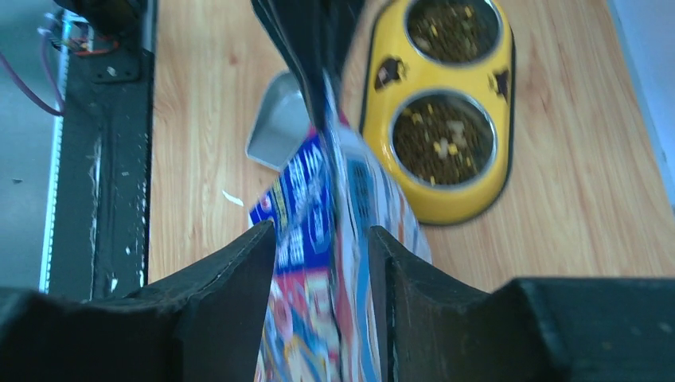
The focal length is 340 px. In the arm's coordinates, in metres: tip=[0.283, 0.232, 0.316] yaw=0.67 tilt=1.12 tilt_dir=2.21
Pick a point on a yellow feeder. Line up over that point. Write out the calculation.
Yellow feeder: pixel (411, 79)
Spot straight below the gripper: (319, 240)
Error right in the picture: about 0.121 m
Error up in the picture: about 0.231 m
Picture right, in the arm's axes = (cos(yaw), sin(yaw)) = (cos(0.67), sin(0.67)) = (0.784, 0.621)
Picture up, in the arm's axes = (-sin(yaw), cos(yaw)) = (-0.621, 0.784)
Move = error right * picture right + error up * picture up = 0.121 * (0.784, 0.621) + 0.231 * (-0.621, 0.784) = (-0.049, 0.256) m
Target = tip + move = (0.283, 0.232) + (-0.049, 0.256) = (0.234, 0.488) m
Length of the move = sqrt((-0.049)^2 + 0.256^2) = 0.261 m
Lined up already (within 0.02 m)? 0.261 >= 0.02, so no
